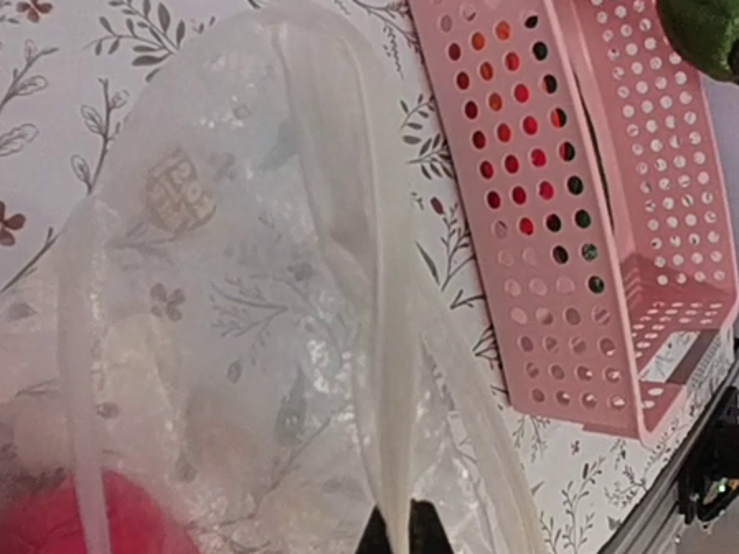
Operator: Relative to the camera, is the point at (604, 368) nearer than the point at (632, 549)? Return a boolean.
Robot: True
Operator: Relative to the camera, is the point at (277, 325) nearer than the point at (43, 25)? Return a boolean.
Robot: False
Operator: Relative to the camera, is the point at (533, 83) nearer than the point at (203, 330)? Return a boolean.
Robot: False
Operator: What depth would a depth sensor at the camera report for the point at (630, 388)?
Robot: 22.7 centimetres.
